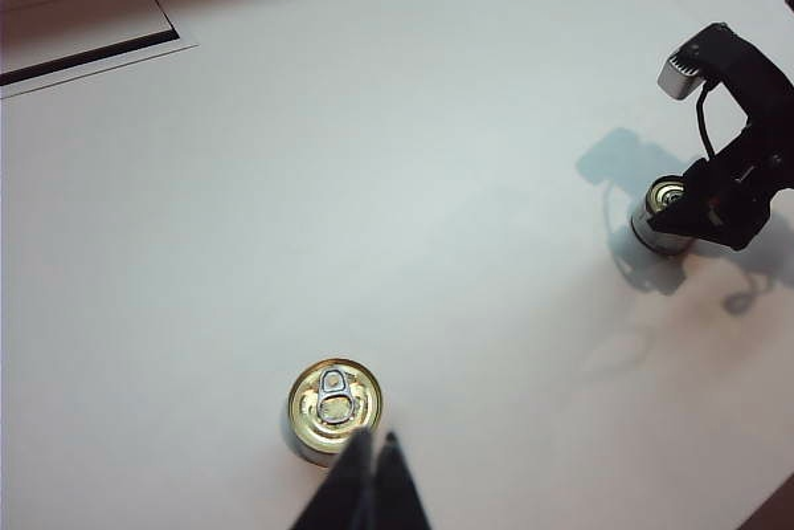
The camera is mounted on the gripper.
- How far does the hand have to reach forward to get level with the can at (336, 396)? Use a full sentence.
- The fingertips would come level with the can at (336, 396) after a forward move of 164 mm.
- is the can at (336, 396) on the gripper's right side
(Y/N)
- N
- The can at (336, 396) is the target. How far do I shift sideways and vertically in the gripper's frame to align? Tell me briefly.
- Move the gripper 44 mm left and 157 mm down.
